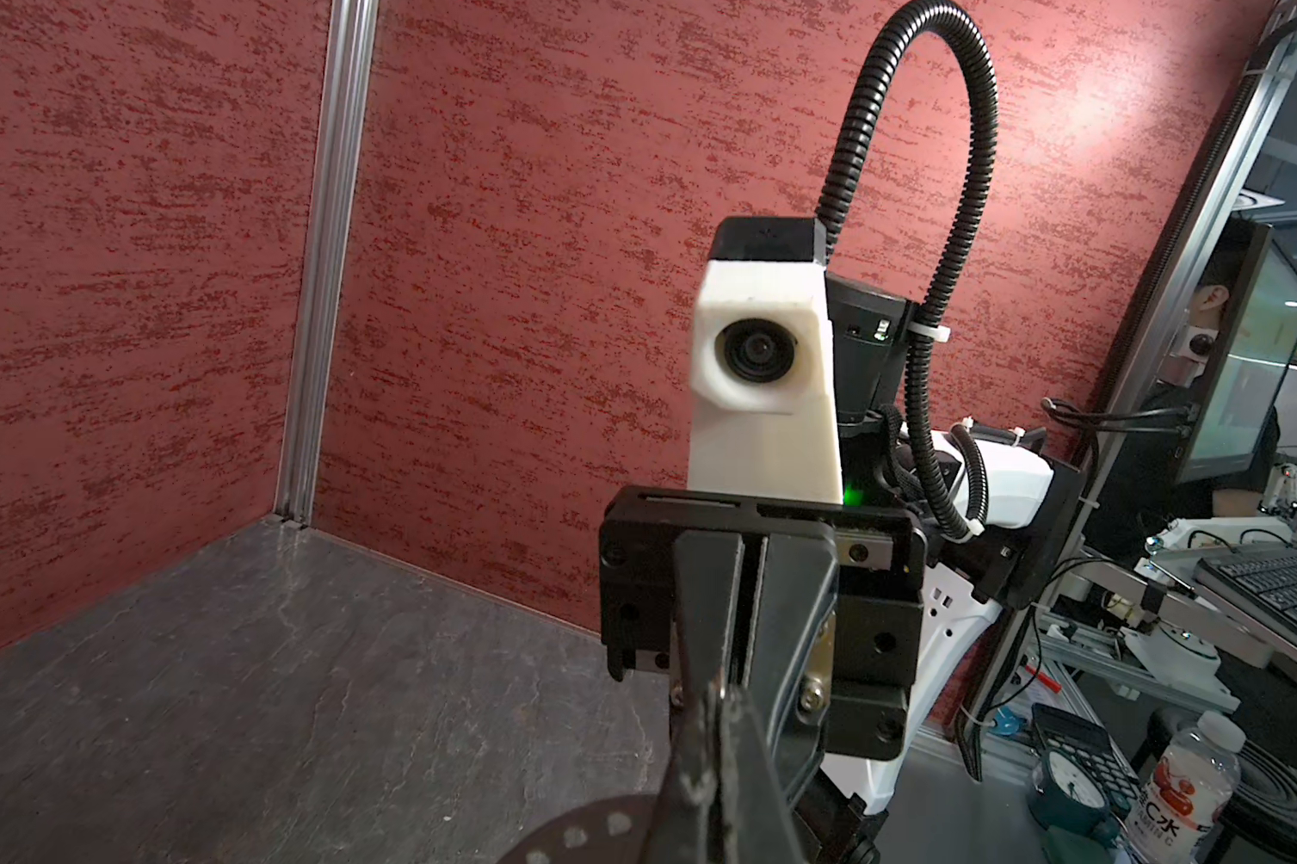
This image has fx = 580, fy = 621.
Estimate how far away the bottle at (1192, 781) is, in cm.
64.4
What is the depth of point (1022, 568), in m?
0.456
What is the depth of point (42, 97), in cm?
45.7
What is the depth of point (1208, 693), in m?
1.098
